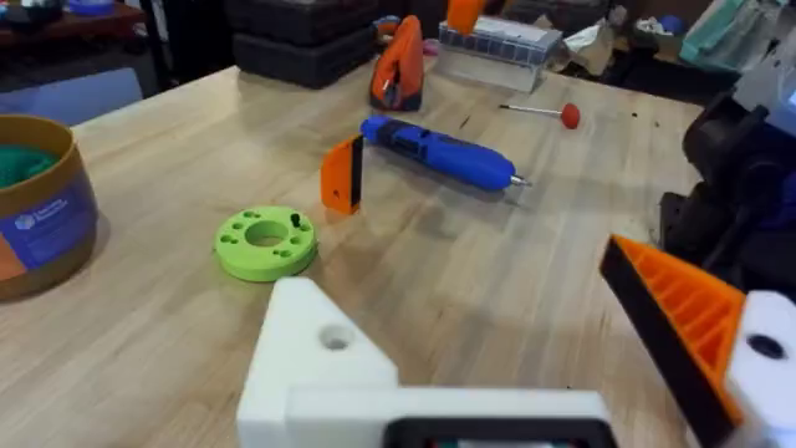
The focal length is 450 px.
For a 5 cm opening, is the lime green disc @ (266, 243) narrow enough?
No.
